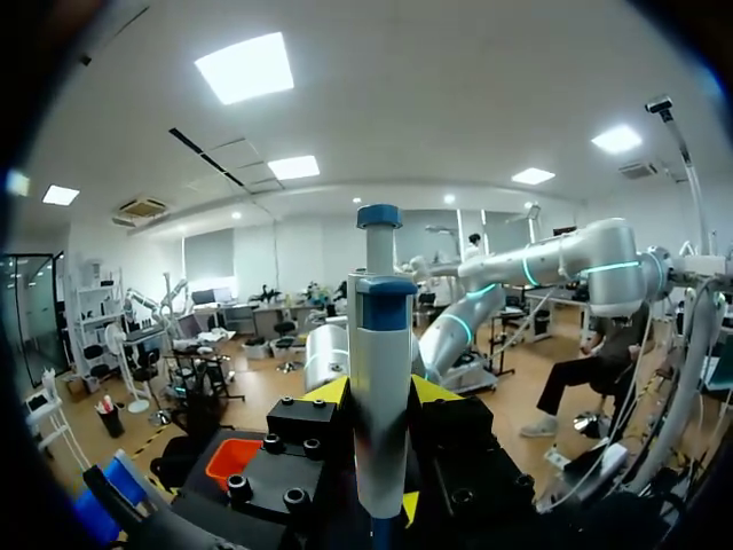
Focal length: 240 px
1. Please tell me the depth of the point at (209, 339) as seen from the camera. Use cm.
167.7 centimetres.
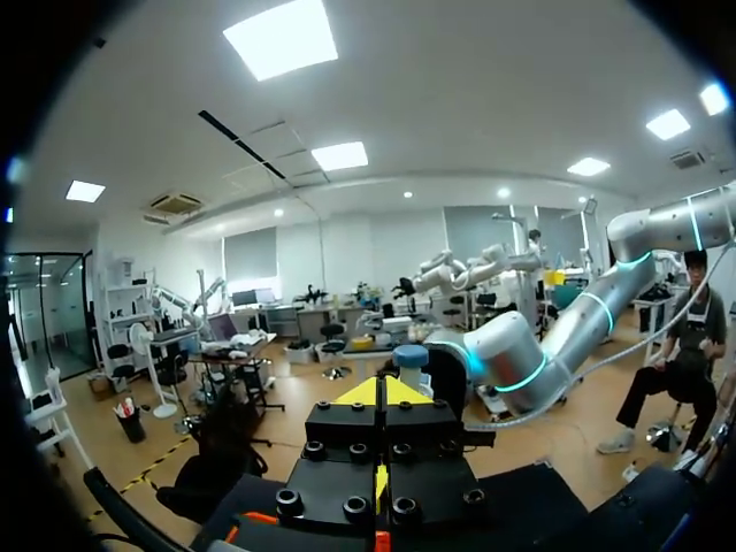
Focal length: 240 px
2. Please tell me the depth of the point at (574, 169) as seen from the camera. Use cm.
263.0 centimetres.
